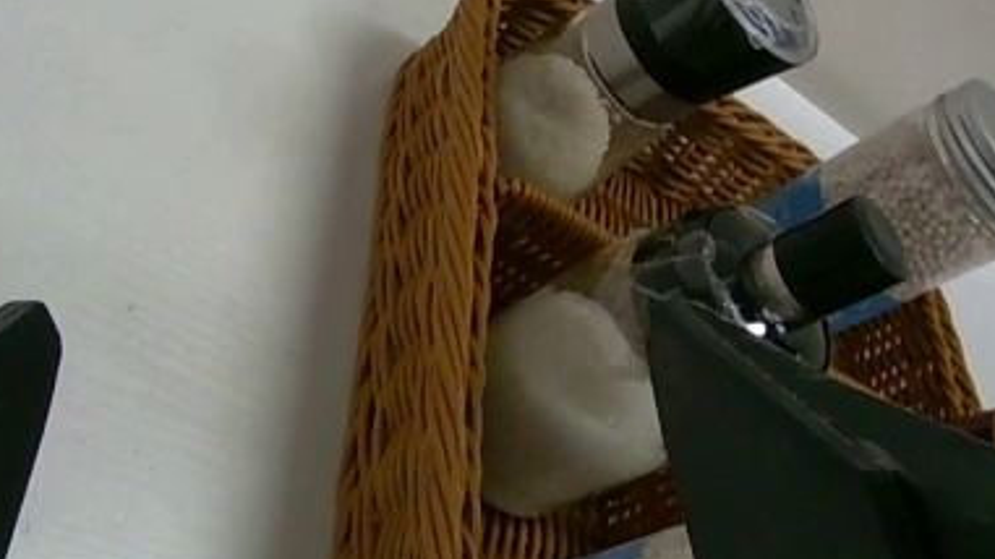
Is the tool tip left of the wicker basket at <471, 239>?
yep
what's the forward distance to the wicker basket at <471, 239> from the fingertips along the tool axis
Roughly 10.0 cm.
